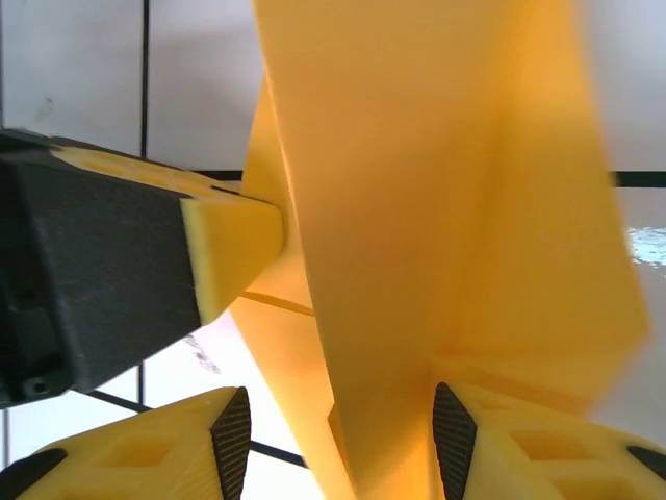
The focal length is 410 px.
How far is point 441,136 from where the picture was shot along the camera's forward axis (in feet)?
0.346

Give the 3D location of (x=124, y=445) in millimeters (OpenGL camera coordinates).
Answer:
(-35, -32, -69)

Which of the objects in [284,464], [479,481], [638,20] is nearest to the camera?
[479,481]

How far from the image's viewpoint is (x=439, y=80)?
103 mm

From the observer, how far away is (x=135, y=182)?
0.088 m

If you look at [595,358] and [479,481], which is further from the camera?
[595,358]

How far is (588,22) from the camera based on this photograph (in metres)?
0.104

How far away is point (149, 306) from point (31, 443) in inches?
7.35

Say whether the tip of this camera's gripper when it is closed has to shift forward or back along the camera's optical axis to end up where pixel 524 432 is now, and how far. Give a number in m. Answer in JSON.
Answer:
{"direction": "back", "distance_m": 0.024}

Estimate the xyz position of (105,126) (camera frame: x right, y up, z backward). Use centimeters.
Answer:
(-9.8, 5.5, -17.6)

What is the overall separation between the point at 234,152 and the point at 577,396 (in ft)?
0.433

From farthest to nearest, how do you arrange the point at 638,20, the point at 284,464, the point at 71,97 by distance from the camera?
the point at 71,97 > the point at 284,464 > the point at 638,20

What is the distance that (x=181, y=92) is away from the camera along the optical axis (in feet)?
0.519

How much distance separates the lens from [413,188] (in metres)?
0.105

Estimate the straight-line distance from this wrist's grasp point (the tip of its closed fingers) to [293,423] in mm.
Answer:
60

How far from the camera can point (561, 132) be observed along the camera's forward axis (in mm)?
105

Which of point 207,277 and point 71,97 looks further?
point 71,97

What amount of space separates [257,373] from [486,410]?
9.7 centimetres

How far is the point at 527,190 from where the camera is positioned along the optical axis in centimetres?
10.8

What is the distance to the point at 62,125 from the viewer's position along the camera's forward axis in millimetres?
187

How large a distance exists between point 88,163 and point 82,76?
0.118 metres

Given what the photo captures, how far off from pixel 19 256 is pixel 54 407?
162 mm

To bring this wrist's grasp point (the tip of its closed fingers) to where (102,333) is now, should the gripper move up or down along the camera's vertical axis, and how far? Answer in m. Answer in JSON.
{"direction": "up", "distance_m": 0.017}

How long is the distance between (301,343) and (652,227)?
0.340ft

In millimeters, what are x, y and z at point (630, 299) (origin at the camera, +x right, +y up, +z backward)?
(75, -11, -103)

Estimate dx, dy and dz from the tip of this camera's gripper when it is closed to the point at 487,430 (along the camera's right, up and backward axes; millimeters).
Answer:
(23, 6, 26)

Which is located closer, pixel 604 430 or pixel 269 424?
pixel 604 430
